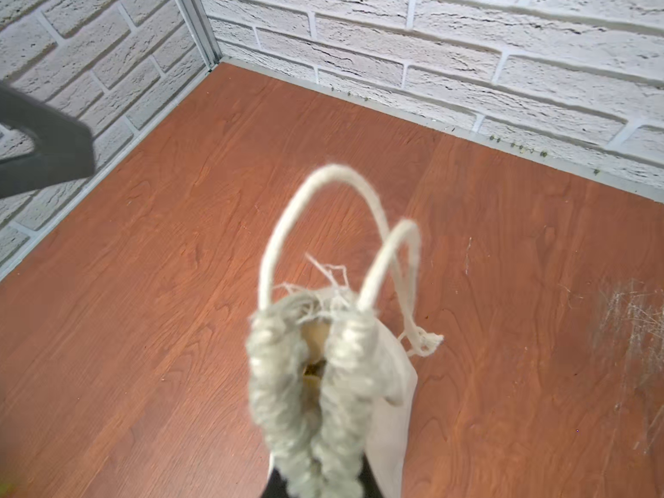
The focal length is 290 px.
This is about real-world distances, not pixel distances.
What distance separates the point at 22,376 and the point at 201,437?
277mm

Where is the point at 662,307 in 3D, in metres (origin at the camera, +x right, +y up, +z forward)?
(0.372, -0.061, 0.343)

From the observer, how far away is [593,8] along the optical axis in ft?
1.041

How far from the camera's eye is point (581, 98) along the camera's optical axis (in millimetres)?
385

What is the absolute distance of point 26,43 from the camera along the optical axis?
41.6cm

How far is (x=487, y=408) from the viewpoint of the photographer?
318mm

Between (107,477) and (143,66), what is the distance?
0.649 meters

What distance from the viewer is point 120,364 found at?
14.77 inches

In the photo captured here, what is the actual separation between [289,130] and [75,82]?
37.8 cm

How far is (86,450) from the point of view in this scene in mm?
336

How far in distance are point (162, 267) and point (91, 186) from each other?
0.839 ft

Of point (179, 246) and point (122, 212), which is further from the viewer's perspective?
point (122, 212)

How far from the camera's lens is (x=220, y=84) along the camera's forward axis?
1.981ft

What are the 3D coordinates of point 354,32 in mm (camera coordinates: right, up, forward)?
(36, 332, 469)

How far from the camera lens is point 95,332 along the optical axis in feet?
1.305

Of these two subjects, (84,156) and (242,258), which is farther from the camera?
(242,258)

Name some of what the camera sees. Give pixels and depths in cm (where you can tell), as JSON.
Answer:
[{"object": "narrow slit", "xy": [314, 350]}, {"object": "gathered hem", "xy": [304, 390], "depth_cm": 6.6}]

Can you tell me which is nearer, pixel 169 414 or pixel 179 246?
pixel 169 414
